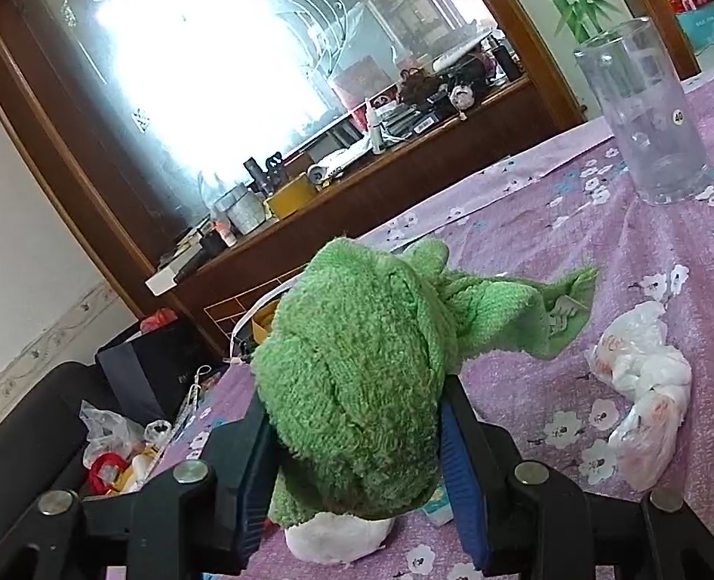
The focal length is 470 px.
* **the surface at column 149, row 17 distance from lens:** 99.7 centimeters
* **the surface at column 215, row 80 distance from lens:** 106.7 centimeters
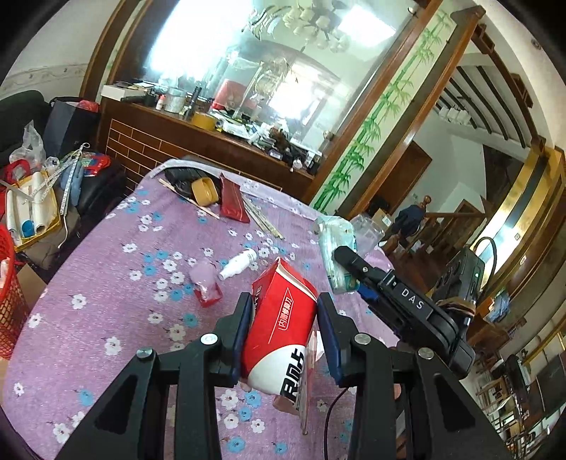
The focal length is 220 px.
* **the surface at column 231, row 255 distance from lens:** 42.5 centimeters
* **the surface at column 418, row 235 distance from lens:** 301.4 centimeters
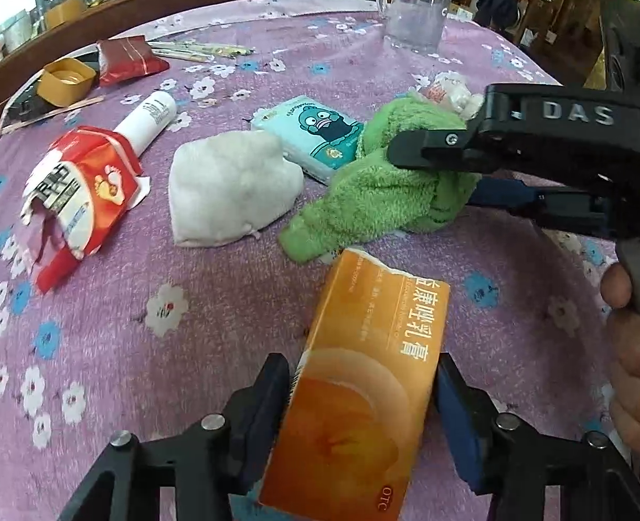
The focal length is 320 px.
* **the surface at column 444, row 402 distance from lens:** 9.5 centimeters
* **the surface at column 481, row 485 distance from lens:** 5.7 centimeters
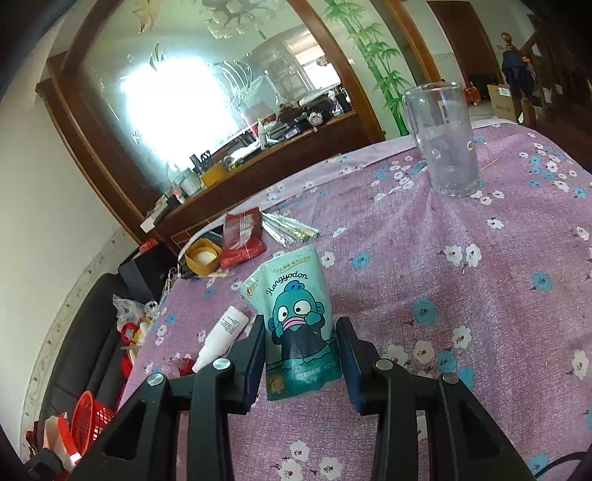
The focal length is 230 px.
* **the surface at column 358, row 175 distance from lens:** 42.0 centimeters
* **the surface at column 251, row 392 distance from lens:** 7.1 centimeters
